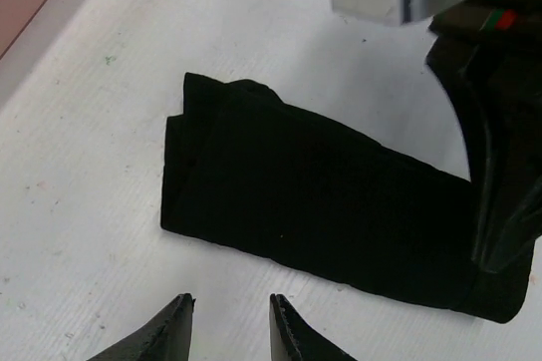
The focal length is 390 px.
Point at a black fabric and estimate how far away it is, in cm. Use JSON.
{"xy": [268, 178], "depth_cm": 23.6}
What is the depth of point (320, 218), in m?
0.242
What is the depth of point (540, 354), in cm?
28.1
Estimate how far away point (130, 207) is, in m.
0.230
